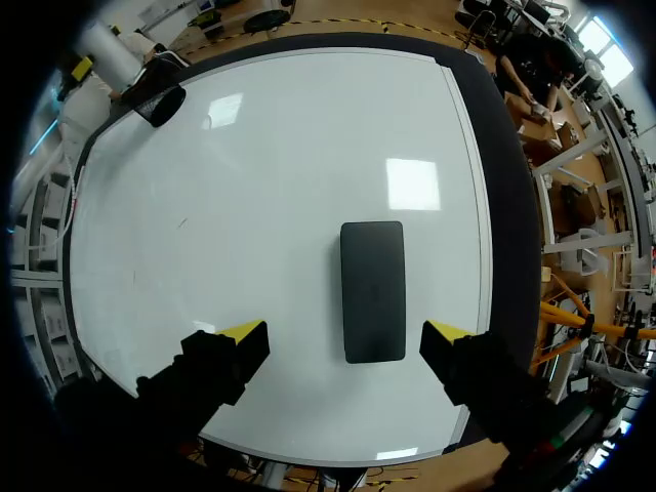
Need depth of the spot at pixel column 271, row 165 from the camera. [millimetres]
204

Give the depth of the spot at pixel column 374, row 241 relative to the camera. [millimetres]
157

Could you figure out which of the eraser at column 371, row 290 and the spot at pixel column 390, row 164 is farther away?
spot at pixel column 390, row 164

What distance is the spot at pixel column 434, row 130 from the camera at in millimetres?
205

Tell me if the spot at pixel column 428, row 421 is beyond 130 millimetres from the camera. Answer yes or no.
yes

